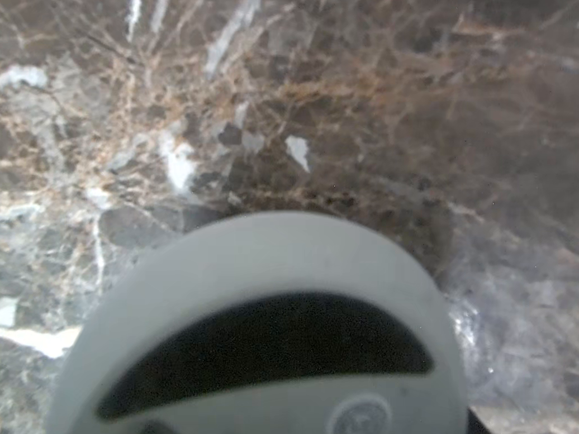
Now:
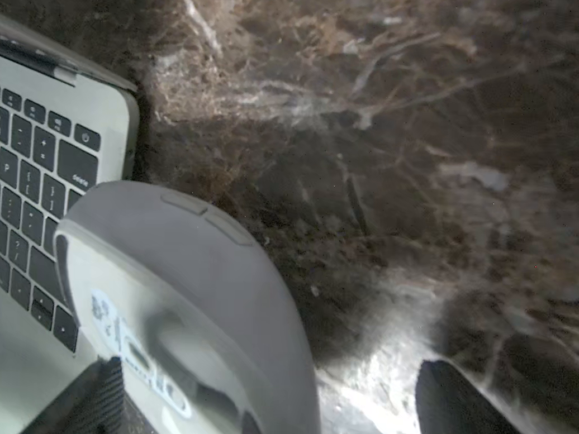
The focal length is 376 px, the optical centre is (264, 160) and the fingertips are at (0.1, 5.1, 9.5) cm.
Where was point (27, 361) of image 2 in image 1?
out of view
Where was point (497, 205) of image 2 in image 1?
[47, 100]
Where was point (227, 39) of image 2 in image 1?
out of view
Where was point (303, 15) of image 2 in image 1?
out of view
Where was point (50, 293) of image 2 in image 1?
out of view
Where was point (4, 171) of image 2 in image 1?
out of view
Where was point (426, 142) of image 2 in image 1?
out of view
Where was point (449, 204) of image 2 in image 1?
[14, 113]
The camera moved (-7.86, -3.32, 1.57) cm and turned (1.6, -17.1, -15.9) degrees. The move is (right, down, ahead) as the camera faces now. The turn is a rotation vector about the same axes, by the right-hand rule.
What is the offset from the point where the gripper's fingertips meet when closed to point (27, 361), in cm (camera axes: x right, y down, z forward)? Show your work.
Match in image 1: out of view, so can't triangulate
Depth ≈ 19.8 cm
Right of the camera ≈ -12.5 cm
Down from the camera ≈ 9.9 cm
From the fingertips = (right, down, depth) − fingertips = (-12.5, 9.9, 19.8) − (0.1, 5.1, 9.5) = (-12.6, 4.8, 10.3) cm
Between the fingers? no
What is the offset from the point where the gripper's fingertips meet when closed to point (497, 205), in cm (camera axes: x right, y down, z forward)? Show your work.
Match in image 1: (47, 100)
Lens distortion: small
Corrected for the turn = (47, 100) rotated by (-1.6, 17.1, 15.9) degrees = (197, 80)
Parallax in x = 197 − 497 = -300 px
Pixels from centre = 197 − 264 = -67 px
Depth = (focal length × move right − pixels from centre × move ahead) / parallax = (376 × (-7.86) − (-67) × 1.57) / (-300) = (-2955.36 − (-105.19)) / (-300) = -2850.17 / (-300) = 9.5 cm
Right of the camera = (x − centre x) × depth / focal length = (497 − 264) × 9.5 / 376 = 5.9 cm
Down from the camera = (y − centre y) × depth / focal length = (205 − 160) × 9.5 / 376 = 1.1 cm
From the fingertips = (right, down, depth) − fingertips = (5.9, 1.1, 9.5) − (0.1, 5.1, 9.5) = (5.8, -4.0, 0.0) cm
Between the fingers? no
